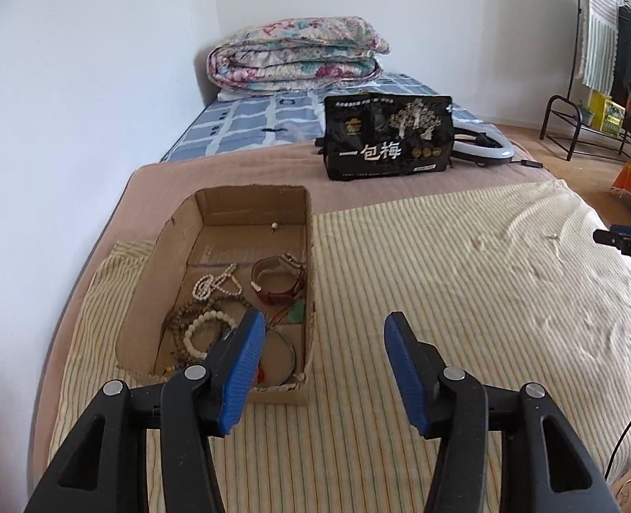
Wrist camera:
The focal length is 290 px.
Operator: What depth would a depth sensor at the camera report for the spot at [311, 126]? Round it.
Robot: 71 centimetres
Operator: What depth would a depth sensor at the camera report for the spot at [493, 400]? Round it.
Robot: 6 centimetres
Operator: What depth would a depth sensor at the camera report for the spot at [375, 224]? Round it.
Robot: 39 centimetres
